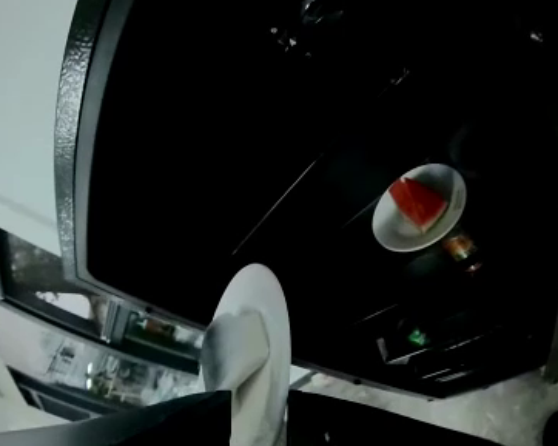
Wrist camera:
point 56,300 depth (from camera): 38.0 in
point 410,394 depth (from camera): 17.8 in
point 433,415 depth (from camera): 20.9 in
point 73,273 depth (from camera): 7.7 in
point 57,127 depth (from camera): 4.3 in
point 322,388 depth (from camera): 37.8 in
